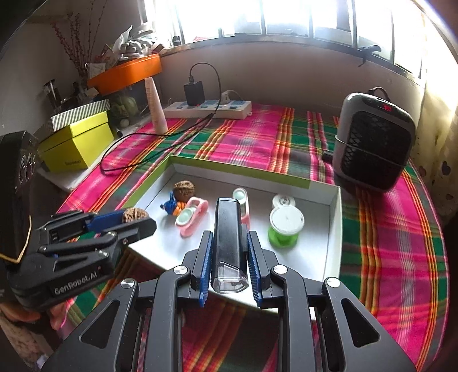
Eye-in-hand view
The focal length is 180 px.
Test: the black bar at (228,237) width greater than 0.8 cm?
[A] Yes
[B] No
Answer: A
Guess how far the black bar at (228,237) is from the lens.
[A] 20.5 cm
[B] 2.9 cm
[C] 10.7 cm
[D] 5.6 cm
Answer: C
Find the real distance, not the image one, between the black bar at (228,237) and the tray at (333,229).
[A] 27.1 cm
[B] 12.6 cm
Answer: B
